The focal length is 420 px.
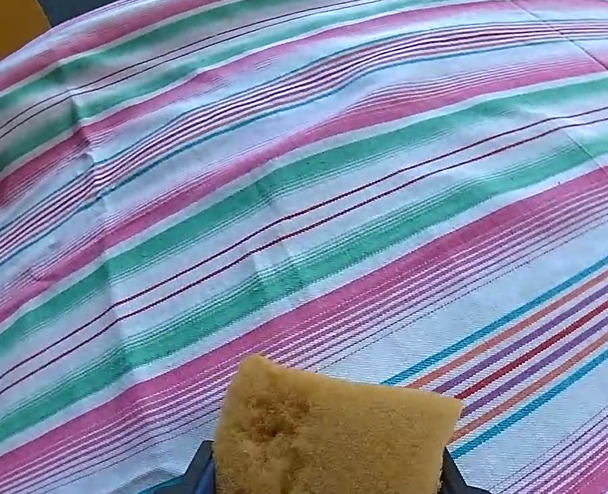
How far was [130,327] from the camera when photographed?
0.157m

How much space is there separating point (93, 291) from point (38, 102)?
165mm

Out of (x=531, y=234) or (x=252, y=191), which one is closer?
(x=531, y=234)

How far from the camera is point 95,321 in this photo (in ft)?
0.531

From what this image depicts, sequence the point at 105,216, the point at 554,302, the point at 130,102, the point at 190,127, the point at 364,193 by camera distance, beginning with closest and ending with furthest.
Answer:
the point at 554,302
the point at 364,193
the point at 105,216
the point at 190,127
the point at 130,102

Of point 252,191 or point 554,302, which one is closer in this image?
point 554,302

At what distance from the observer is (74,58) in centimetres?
24.7

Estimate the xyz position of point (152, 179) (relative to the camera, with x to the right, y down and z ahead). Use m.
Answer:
(-0.076, -0.037, 0.201)

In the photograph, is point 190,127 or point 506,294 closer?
point 506,294

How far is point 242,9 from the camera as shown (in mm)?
274

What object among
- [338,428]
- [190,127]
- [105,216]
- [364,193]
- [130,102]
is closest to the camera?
[338,428]

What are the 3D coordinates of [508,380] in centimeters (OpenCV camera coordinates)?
(6.8, 4.2, 12.1)

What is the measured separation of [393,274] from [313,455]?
0.079m

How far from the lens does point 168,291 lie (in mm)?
163

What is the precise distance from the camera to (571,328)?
126mm

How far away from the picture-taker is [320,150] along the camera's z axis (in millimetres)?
190

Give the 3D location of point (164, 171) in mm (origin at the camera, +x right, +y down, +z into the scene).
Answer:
(-70, -40, 203)

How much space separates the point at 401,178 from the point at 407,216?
0.068 feet

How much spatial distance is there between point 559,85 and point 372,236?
16.6cm

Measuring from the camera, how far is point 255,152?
0.197m

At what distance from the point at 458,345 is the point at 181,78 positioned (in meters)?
0.228

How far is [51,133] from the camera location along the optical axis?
234mm

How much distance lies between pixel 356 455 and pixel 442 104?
177 mm
